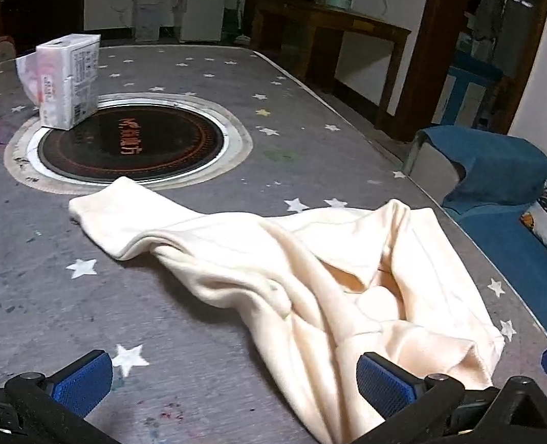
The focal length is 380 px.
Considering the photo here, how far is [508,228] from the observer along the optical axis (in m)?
1.14

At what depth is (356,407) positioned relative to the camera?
0.616 ft

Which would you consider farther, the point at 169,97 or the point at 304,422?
the point at 169,97

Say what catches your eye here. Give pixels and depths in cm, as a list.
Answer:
- crumpled cream sweatshirt (335, 291): 24.4 cm
- round cooktop (135, 145): 44.5 cm
- tissue pack (68, 79): 41.9 cm

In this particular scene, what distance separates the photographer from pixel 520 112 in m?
1.52

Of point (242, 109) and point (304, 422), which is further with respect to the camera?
point (242, 109)

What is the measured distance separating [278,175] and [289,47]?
1.94 m

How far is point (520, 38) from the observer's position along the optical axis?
1448 millimetres

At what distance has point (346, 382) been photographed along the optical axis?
0.662 ft

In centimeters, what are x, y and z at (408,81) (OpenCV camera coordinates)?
(87.2, -91.1, 222.1)

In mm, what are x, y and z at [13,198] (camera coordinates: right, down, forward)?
(-258, -31, 317)

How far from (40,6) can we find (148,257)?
468.1cm

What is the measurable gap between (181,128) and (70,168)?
0.562 feet

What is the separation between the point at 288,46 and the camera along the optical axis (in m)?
2.10

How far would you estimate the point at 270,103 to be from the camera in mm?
646

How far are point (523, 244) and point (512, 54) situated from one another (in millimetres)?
1080

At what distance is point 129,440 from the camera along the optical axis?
0.17 m

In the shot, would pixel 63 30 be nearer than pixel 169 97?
No
